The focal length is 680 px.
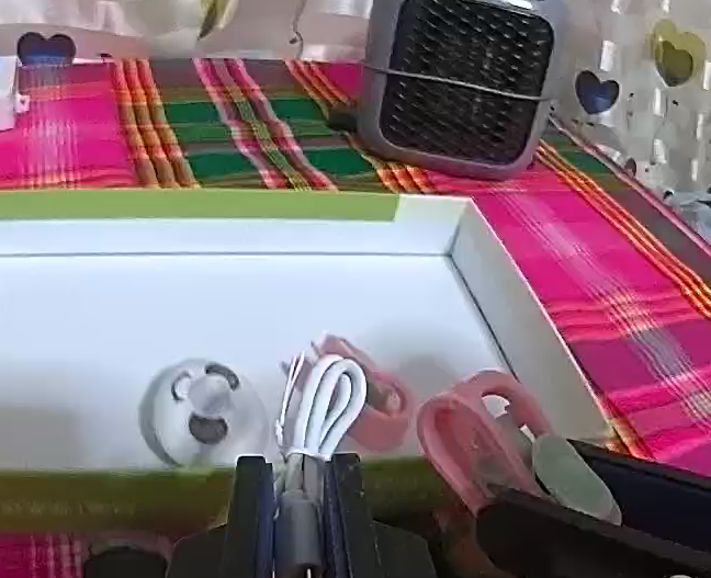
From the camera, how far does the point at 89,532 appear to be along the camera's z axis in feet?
0.609

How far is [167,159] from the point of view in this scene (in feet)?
1.245

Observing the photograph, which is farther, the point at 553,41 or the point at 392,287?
the point at 553,41

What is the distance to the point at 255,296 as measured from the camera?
0.957ft

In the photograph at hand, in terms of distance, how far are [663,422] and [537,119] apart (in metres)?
0.203

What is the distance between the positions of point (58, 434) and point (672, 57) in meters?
0.697

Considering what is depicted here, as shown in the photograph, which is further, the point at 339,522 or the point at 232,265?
the point at 232,265

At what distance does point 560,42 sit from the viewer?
0.374m

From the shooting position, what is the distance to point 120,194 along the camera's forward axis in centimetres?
27.6

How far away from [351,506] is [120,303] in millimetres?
198

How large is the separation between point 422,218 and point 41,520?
0.720 ft

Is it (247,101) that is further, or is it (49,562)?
(247,101)

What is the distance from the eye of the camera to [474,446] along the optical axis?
14.4 cm

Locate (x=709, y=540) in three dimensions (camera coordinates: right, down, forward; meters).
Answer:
(0.076, 0.052, 0.122)

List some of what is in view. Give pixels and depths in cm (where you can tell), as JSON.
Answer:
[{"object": "open green box", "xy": [32, 491], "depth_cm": 16.6}, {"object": "round panda-like gadget", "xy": [202, 409], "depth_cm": 21.0}, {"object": "white USB cable", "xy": [323, 409]}]

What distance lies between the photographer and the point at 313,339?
0.915ft

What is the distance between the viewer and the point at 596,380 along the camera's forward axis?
294mm

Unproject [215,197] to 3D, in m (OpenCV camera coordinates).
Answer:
(-0.061, -0.040, 0.290)
